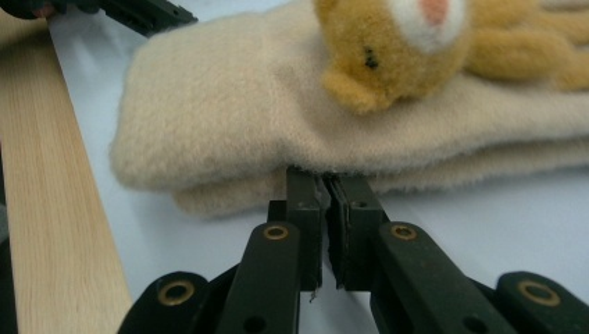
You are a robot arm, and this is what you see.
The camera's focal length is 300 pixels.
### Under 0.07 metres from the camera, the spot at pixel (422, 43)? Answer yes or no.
no

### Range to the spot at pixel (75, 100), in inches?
6.7 inches

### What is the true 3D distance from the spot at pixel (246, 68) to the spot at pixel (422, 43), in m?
0.053 metres

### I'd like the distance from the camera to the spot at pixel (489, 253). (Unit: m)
0.089 metres

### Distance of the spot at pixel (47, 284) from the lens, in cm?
12.4 centimetres

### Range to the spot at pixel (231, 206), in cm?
10.6 centimetres

